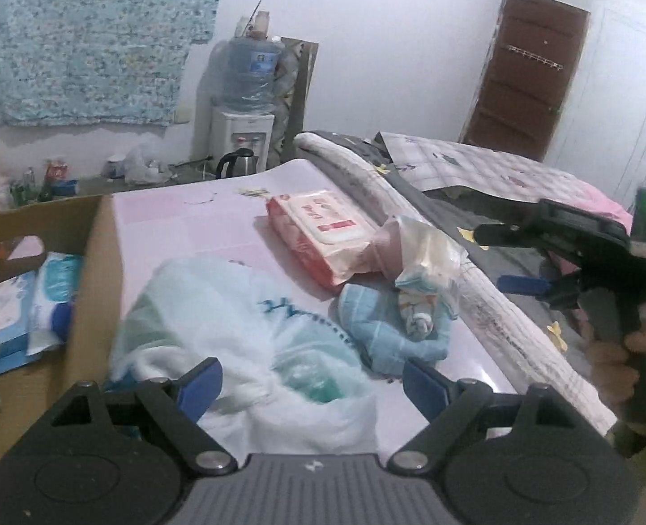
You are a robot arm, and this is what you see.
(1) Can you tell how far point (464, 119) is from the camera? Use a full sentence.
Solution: Point (464, 119) has a depth from the camera of 2.65m.
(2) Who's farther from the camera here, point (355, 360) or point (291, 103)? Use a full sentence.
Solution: Checking point (355, 360) against point (291, 103), the farther from the camera turns out to be point (291, 103).
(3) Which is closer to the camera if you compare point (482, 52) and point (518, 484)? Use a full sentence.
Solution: Point (482, 52) and point (518, 484) differ in depth, and the closer of them is point (518, 484).
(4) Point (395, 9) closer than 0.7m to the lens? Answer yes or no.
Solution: No
